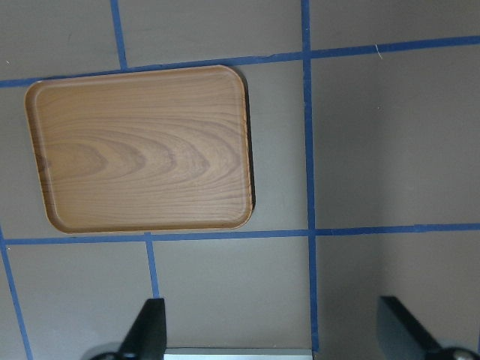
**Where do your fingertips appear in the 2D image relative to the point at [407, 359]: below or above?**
above

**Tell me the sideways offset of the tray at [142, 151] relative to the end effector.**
153 mm left

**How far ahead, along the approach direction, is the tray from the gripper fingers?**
333 mm

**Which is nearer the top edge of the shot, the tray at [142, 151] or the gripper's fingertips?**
the tray at [142, 151]

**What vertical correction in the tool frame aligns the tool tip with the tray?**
61 mm up

